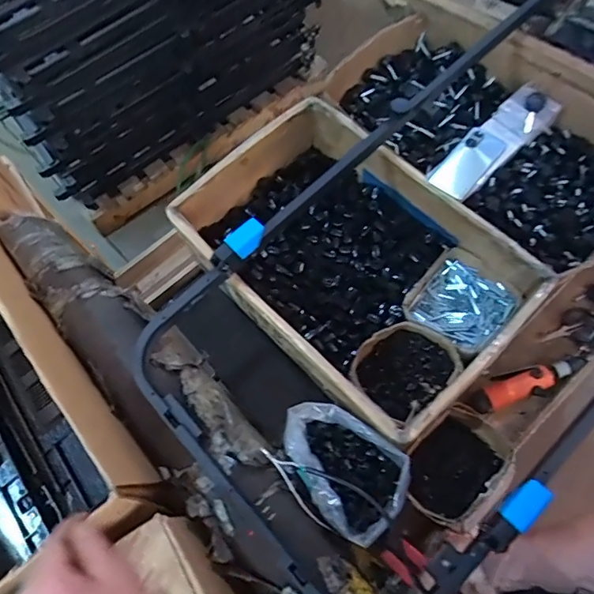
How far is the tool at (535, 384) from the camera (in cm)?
83.0
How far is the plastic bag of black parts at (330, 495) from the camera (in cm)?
64.2
